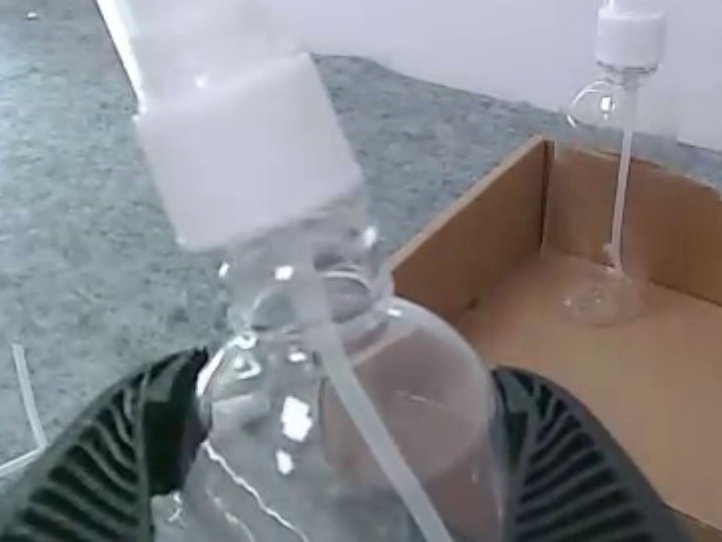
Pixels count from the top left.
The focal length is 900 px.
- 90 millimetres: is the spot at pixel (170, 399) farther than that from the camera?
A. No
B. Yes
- B. Yes
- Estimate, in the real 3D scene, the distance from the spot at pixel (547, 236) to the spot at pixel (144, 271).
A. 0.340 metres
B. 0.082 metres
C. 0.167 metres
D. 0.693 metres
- C. 0.167 metres
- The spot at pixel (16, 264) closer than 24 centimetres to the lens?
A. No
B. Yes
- A. No
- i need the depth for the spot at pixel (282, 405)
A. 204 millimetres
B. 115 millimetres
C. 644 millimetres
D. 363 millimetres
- B. 115 millimetres
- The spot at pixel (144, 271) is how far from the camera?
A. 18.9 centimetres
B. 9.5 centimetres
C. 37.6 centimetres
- C. 37.6 centimetres
